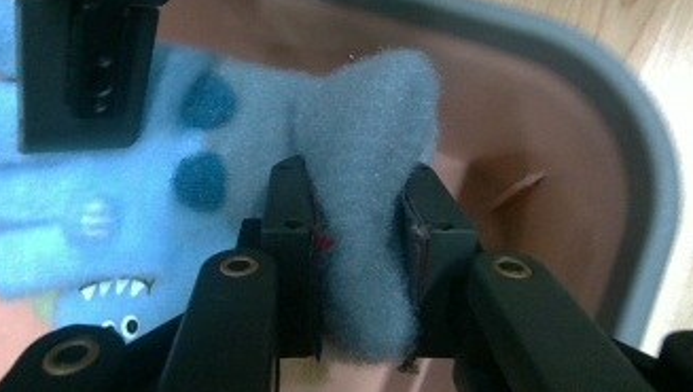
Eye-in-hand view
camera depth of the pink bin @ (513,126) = 134 millimeters
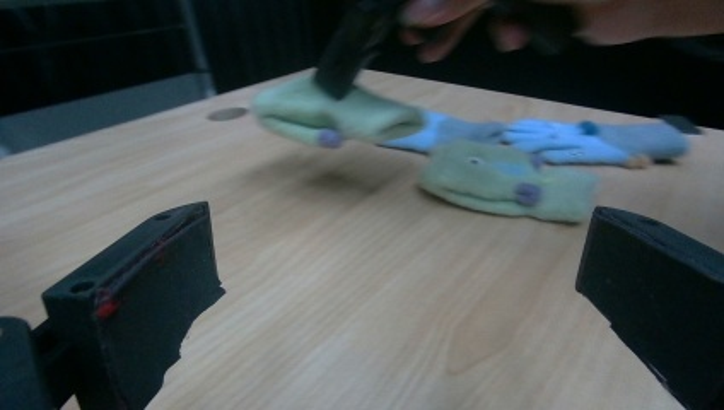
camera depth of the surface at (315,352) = 168 millimeters
